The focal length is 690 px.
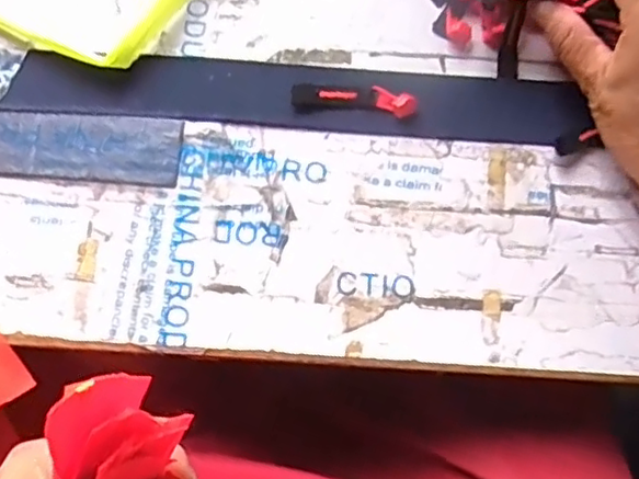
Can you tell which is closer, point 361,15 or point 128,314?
point 128,314

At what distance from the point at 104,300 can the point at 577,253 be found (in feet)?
0.85

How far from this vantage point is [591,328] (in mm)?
370

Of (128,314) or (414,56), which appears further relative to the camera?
(414,56)

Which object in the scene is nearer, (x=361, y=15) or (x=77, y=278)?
(x=77, y=278)

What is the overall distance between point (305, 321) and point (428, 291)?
6.9cm

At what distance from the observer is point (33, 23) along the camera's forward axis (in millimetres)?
399

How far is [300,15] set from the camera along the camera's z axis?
0.40 metres

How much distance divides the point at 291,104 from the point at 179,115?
64mm

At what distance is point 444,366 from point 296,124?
15.7 cm

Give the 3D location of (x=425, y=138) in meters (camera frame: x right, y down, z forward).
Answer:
(0.060, -0.057, 0.390)

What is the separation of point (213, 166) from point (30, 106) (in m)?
0.11

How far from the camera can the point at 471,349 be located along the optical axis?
1.203 ft

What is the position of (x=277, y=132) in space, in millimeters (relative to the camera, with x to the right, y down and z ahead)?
(-24, -61, 388)

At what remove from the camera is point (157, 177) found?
0.38m

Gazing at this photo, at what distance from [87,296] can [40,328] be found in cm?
2.9

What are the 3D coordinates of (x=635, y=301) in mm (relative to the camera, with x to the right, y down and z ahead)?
(171, 34, 375)

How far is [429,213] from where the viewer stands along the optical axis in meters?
0.38

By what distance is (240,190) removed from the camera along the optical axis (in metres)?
0.38

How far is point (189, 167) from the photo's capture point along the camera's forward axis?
1.253 ft

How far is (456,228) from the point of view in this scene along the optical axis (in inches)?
14.98
